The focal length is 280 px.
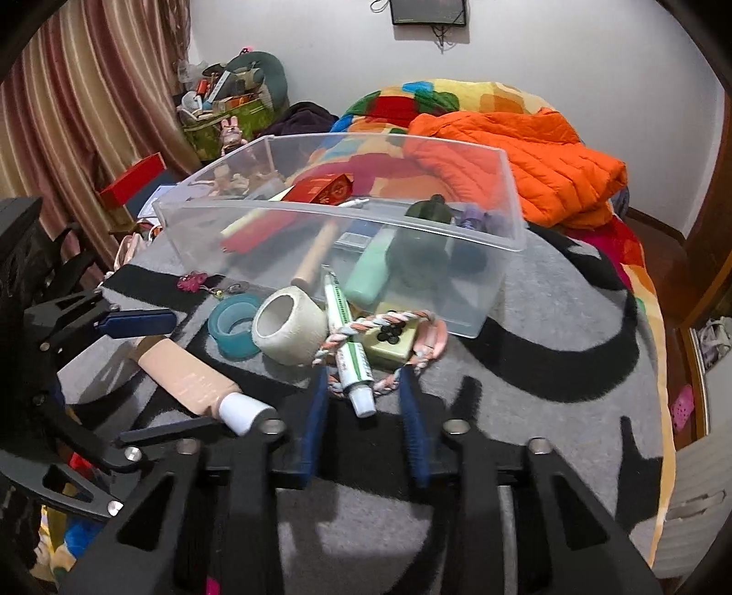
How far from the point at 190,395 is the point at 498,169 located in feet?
0.890

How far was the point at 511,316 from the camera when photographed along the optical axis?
170 mm

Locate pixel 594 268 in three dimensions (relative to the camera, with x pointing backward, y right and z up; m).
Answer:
(-0.174, 0.196, 0.030)

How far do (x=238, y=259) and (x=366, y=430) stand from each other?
14.5 centimetres

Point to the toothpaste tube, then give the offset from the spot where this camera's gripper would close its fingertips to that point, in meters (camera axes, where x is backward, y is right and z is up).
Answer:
[349, 352], offset (-0.002, -0.005, 0.014)

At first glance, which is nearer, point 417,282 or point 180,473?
point 180,473

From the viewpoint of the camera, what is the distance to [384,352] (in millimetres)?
141

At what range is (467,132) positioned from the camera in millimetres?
450

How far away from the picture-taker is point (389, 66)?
1.208 meters

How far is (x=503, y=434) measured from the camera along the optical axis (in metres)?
0.119

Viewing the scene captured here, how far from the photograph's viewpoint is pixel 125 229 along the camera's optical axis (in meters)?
0.815

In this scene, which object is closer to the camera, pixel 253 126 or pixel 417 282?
pixel 417 282

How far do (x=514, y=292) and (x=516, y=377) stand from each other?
7.0 cm

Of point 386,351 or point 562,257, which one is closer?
point 386,351

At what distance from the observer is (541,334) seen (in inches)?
6.19

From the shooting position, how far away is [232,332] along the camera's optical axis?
6.76 inches

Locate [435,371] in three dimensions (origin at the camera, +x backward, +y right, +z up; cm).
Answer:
(-14.7, 4.1, -3.6)
